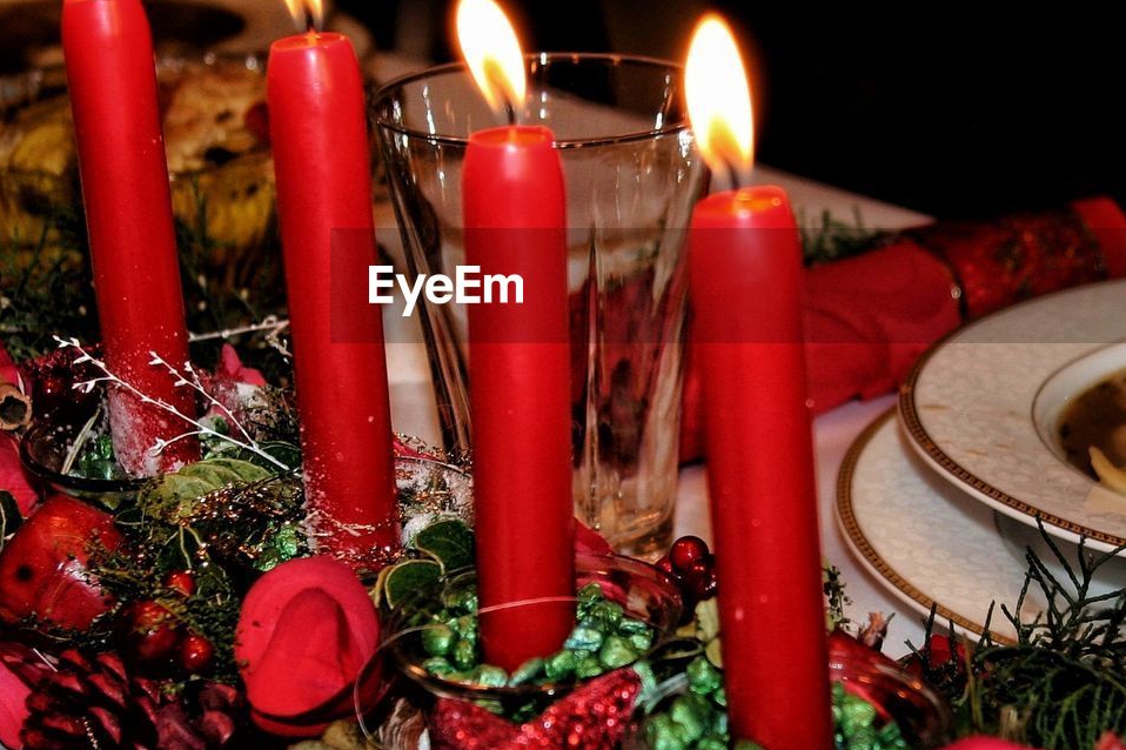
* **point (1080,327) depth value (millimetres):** 764
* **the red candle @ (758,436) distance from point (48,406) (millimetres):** 245
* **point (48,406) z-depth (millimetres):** 633
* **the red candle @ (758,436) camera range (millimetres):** 461
